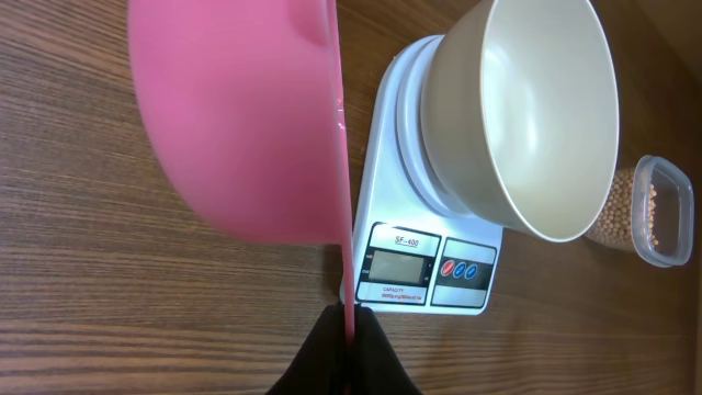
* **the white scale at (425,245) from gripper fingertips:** 17.9 cm.
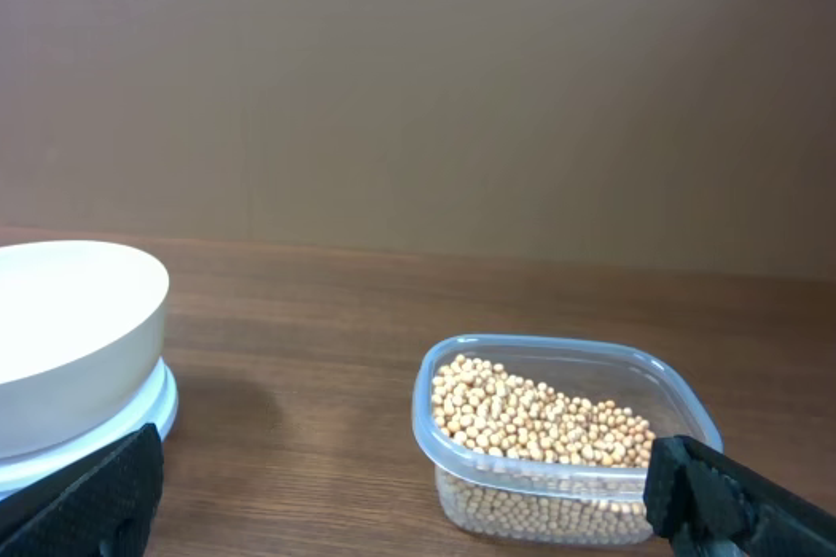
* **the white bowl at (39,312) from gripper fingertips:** 37.5 cm.
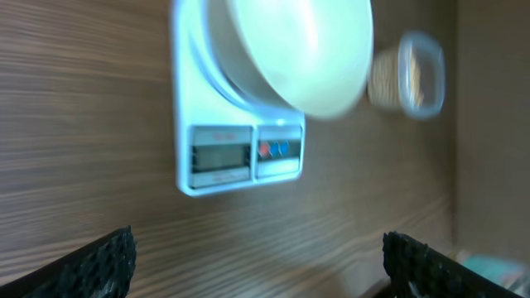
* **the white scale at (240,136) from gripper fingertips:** 17.0 cm.
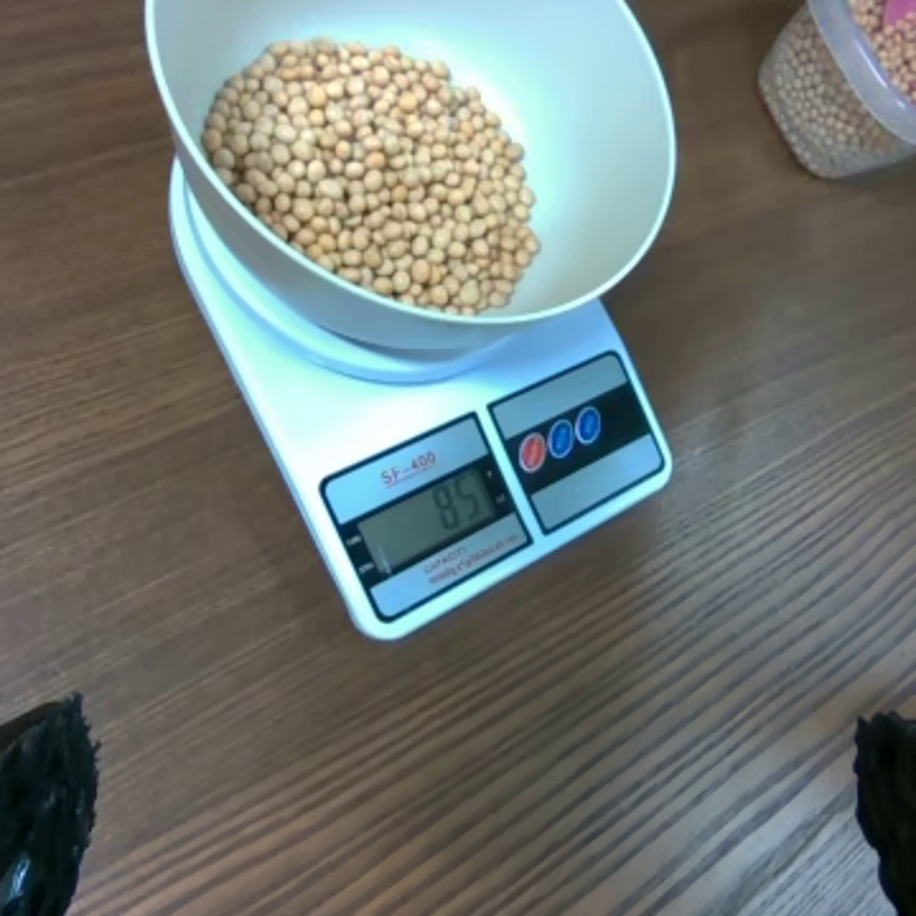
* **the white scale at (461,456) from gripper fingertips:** 21.6 cm.
